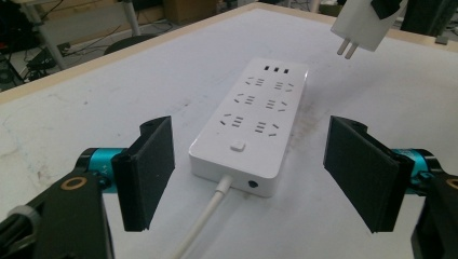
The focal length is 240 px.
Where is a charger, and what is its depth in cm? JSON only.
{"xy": [359, 25], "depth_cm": 20.8}
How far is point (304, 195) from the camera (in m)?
0.218
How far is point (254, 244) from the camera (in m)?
0.187
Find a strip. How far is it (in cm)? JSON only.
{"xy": [254, 116], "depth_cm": 25.9}
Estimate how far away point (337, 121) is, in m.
0.102
